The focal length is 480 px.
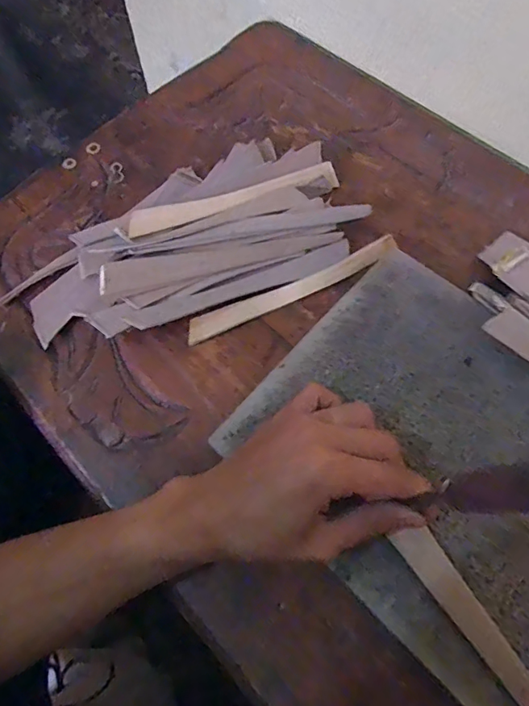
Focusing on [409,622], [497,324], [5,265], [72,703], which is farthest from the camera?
[72,703]

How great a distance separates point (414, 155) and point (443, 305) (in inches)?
6.60

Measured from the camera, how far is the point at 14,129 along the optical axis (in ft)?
3.095

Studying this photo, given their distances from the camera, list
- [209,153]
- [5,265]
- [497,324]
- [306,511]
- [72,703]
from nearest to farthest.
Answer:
[306,511] → [497,324] → [5,265] → [209,153] → [72,703]

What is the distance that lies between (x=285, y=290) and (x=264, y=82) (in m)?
0.249

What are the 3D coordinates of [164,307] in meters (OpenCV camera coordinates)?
(-0.077, -0.036, 0.366)

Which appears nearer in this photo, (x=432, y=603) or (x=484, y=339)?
(x=432, y=603)

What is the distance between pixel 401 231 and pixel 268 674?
0.330 m

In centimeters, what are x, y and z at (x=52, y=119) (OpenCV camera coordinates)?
(-46.5, -51.4, 99.0)

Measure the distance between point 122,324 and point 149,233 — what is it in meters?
0.081

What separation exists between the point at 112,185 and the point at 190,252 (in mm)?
120

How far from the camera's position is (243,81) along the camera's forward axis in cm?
48.1

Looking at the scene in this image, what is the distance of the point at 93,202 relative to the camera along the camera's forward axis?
421 millimetres

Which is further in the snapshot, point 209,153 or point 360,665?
point 209,153

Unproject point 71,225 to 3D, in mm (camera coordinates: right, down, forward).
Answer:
(-172, -114, 411)

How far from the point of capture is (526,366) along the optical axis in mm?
350

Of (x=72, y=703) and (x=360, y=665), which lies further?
(x=72, y=703)

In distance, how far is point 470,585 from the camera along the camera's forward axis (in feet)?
1.018

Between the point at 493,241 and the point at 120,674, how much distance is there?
1.885ft

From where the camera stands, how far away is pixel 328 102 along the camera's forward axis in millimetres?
473

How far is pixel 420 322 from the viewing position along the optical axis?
0.369 meters

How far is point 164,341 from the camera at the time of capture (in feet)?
1.216

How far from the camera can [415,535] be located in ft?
1.026
